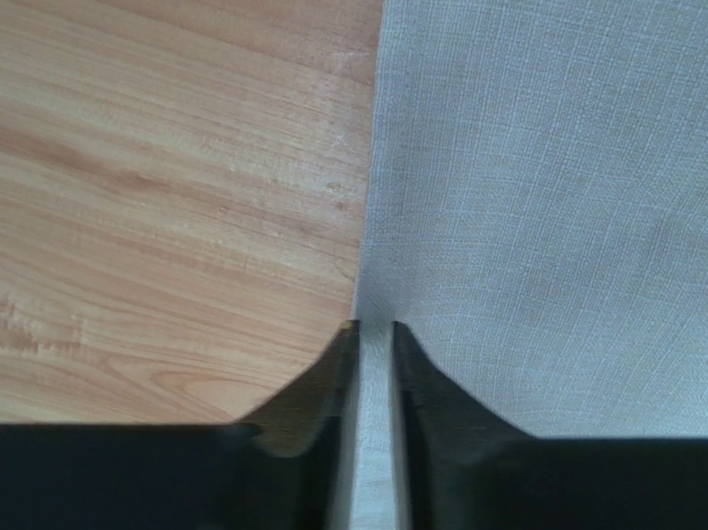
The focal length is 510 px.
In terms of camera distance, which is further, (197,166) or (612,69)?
(197,166)

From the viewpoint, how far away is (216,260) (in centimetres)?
17.6

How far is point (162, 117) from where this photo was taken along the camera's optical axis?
15.5 centimetres

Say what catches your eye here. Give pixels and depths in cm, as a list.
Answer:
- table [106,218]: 17.6 cm
- napkin [625,193]: 13.9 cm

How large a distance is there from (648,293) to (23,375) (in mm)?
244

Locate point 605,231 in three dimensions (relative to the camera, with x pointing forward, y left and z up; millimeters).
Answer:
(145, -74, 10)

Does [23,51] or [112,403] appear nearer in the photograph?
[23,51]

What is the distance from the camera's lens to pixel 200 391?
208mm

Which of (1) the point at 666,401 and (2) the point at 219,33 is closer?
(2) the point at 219,33

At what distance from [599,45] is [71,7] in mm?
141

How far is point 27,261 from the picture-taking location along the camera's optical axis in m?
0.19

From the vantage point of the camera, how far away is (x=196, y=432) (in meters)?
0.03

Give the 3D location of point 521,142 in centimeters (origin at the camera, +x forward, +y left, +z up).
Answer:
(13.8, -4.6, 3.4)

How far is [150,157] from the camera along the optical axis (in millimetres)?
162

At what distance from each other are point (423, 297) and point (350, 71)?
0.239ft

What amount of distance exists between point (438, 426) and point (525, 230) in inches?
3.56

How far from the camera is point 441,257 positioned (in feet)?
0.52

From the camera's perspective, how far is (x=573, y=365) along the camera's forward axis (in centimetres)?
16.9
